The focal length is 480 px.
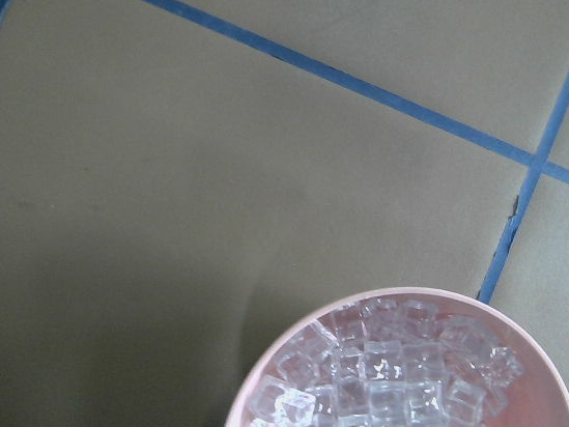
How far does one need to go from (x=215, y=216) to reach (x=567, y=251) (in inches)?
10.73

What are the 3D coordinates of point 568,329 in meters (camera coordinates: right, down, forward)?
(0.221, 0.090, 0.369)

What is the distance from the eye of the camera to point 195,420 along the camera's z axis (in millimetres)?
350

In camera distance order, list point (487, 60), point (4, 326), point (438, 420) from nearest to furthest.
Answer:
1. point (438, 420)
2. point (4, 326)
3. point (487, 60)

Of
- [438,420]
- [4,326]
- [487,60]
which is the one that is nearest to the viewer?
[438,420]

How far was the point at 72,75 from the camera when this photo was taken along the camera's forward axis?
0.345 metres

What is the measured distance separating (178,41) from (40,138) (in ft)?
0.394

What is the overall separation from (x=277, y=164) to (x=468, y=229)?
0.154 metres

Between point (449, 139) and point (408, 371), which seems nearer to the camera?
point (408, 371)

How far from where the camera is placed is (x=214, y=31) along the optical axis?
1.156ft

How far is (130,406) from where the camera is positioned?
348 millimetres

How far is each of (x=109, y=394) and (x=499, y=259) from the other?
1.008 ft

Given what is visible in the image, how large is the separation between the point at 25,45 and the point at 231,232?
19.7 centimetres

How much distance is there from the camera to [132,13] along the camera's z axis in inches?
13.72

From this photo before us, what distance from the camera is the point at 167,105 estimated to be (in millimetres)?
350

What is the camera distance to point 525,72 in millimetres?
366

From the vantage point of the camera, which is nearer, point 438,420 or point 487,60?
point 438,420

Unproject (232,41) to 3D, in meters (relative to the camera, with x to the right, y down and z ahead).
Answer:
(-0.038, -0.125, 0.353)

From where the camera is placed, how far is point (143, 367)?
13.72 inches

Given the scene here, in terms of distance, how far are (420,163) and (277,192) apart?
11.0cm

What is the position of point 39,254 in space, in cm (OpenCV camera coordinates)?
(-17.4, 2.9, 34.4)

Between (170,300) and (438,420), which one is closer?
(438,420)

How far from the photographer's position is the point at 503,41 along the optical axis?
36.5 cm
